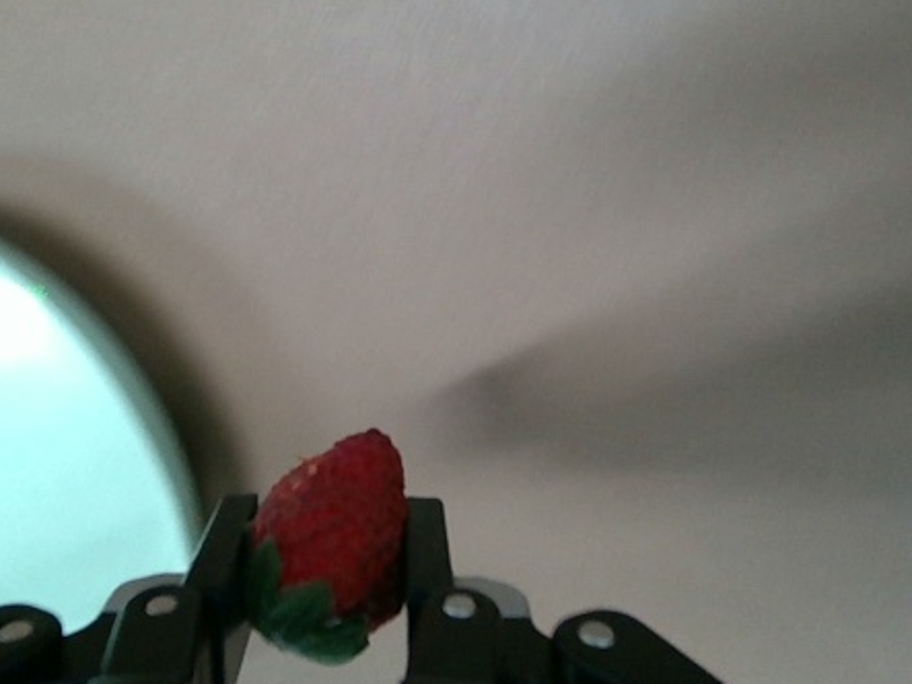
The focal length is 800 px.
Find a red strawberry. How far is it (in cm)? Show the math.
Pixel: (330, 536)
Edge pixels: (317, 661), (333, 443)
Span in the image = sqrt((333 - 317)^2 + (661 - 443)^2) = 219 px
Actual span: about 3.6 cm
Distance from the camera = focal length * actual span / span in the image = 800 * 3.6 / 219 = 13.2 cm
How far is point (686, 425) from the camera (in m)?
0.19
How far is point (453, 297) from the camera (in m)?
0.21
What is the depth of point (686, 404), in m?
0.19
